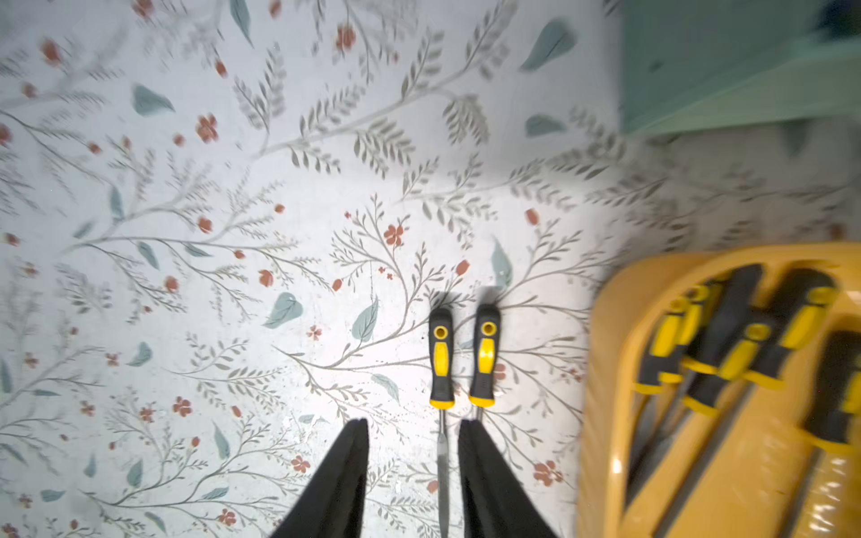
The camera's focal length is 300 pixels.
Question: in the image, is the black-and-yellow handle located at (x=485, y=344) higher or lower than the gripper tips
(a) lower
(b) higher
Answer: b

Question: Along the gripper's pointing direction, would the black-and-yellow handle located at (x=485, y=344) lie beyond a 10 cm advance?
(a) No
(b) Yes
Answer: a

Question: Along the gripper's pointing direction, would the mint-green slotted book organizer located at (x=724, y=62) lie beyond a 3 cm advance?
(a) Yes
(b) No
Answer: a

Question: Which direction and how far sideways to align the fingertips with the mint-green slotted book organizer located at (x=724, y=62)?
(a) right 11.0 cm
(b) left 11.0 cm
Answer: a

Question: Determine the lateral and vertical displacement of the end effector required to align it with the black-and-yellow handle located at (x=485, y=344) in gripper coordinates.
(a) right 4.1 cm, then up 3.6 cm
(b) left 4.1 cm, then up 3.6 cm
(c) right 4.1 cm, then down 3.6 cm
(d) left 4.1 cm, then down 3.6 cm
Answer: c

